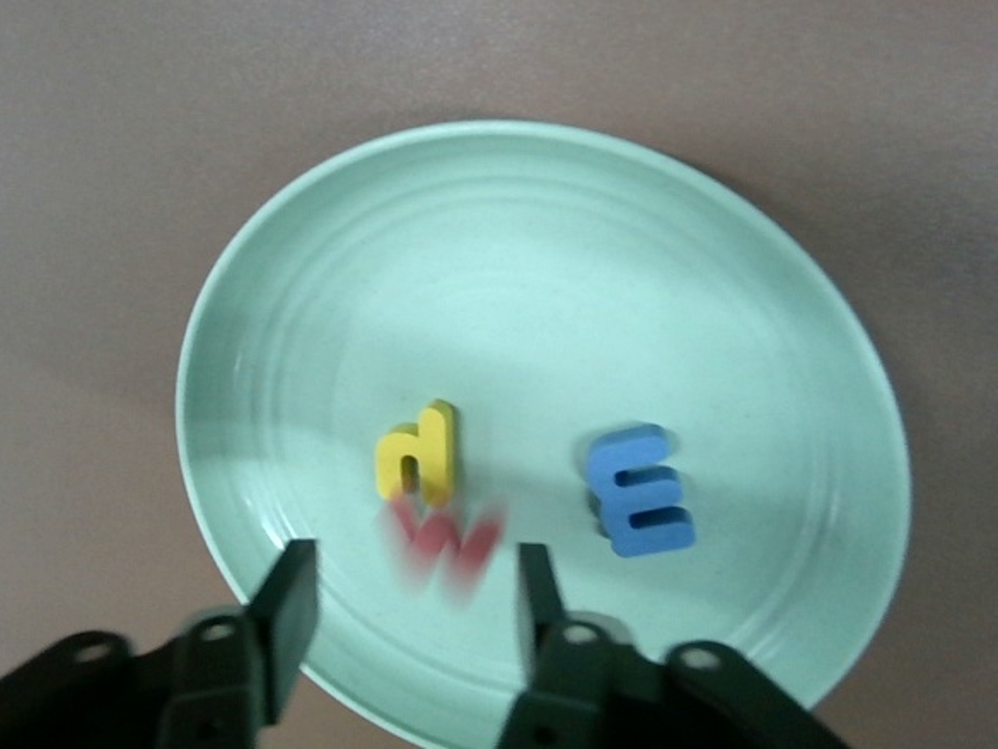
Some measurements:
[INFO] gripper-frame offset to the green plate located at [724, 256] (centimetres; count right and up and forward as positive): +7.3, +8.4, -0.2
